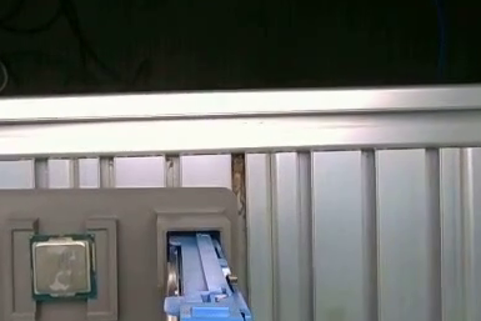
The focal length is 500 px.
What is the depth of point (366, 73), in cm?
114.0
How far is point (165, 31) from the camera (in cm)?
112.5
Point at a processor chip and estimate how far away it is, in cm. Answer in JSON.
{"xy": [61, 259], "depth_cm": 28.0}
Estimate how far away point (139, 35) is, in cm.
112.4
